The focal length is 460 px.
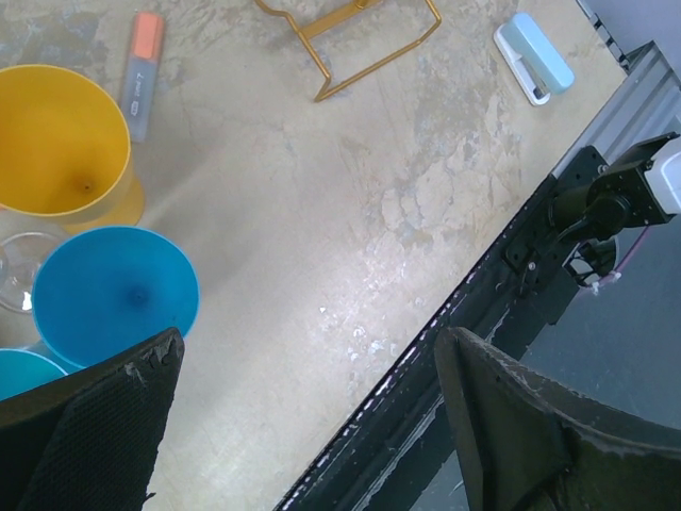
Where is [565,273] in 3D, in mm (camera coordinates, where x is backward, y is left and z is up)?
(-554, -275, -22)

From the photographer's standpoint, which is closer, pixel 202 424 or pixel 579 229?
pixel 202 424

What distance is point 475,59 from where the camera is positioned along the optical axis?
1.770 ft

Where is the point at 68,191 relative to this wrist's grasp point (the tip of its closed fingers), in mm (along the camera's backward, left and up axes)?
(-200, 200, 75)

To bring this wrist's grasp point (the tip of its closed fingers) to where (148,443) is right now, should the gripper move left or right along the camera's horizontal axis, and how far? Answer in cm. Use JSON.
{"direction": "left", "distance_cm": 4.5}

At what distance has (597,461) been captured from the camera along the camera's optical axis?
6.7cm

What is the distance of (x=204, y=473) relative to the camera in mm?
416

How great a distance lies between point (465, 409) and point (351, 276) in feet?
1.160

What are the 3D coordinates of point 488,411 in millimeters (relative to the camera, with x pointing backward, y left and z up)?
(-114, -37, -39)

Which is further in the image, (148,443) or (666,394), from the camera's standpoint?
(666,394)

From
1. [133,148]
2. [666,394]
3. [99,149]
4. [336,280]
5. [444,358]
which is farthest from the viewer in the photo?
[666,394]

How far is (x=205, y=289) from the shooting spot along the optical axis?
42.6 centimetres

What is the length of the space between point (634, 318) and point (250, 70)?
0.557 meters

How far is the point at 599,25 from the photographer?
2.063 ft

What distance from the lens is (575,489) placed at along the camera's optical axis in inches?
2.89

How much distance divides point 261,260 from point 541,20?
0.468 m

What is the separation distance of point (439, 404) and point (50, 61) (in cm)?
49.4

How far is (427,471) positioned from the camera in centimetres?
47.9

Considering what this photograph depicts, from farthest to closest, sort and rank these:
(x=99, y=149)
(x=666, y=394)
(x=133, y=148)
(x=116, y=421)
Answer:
(x=666, y=394) → (x=133, y=148) → (x=99, y=149) → (x=116, y=421)

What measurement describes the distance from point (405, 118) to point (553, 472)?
0.466 metres

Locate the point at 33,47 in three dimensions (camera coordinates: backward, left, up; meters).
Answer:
(-0.392, 0.263, 0.178)

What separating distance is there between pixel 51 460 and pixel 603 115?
0.691 meters

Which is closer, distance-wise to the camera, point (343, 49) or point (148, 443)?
point (148, 443)

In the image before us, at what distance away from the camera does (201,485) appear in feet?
1.359

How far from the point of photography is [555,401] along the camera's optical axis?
0.287 feet

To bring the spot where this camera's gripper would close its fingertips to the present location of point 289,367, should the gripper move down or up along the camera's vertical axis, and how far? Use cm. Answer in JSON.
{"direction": "down", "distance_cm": 8.3}

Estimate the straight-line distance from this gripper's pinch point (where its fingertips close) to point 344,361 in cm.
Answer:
32.8
